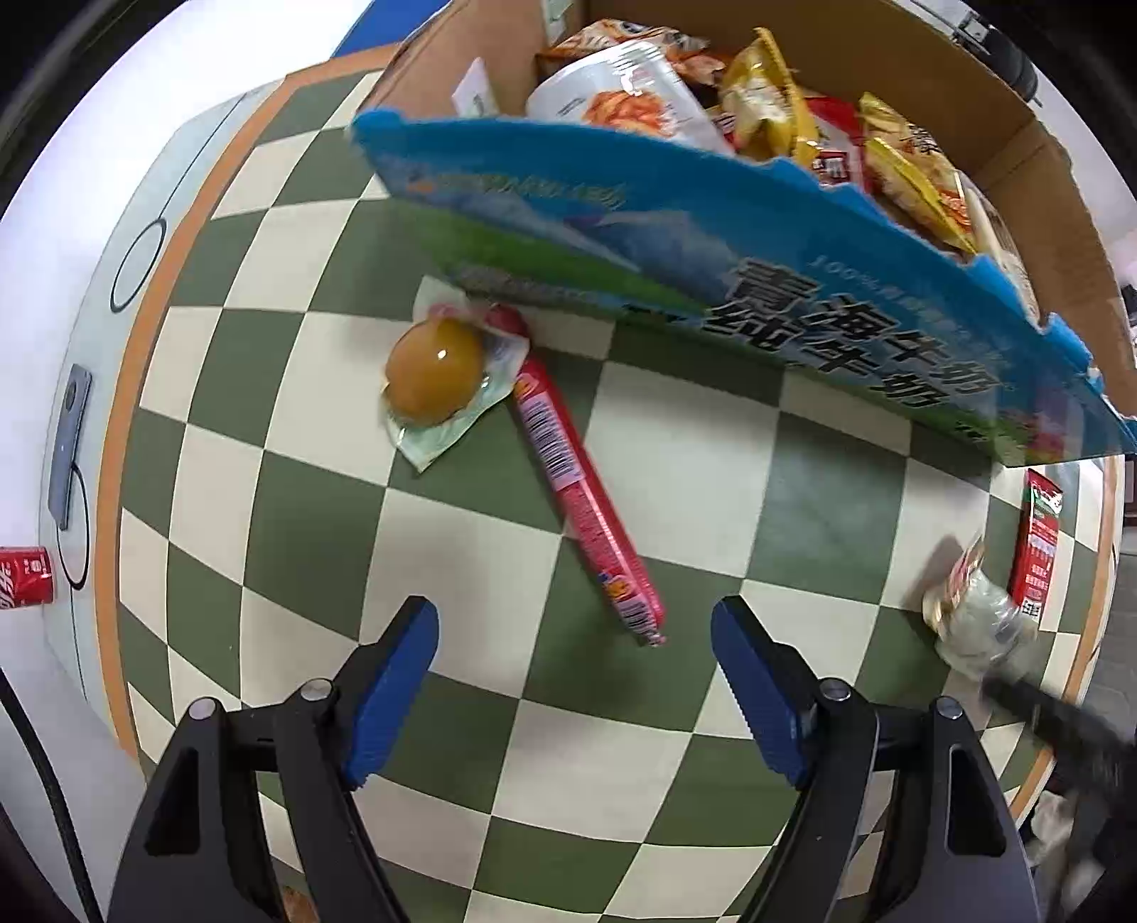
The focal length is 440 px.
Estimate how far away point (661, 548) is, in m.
0.170
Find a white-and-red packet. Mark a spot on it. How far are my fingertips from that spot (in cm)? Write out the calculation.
Where the fingertips would meet: at (568, 592), depth ≈ 13.1 cm
White-and-red packet: at (610, 552), depth ≈ 15.9 cm
Ahead = object depth − fingertip depth = 15.9 − 13.1 = 2.8 cm
Right of the fingertips ≈ 1.5 cm
Down from the fingertips ≈ -0.8 cm
Straight-line distance = √(ahead² + right² + down²) = √(2.8² + 1.5² + (-0.8)²) = 3.3 cm
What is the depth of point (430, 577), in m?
0.174
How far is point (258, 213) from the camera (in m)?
0.197
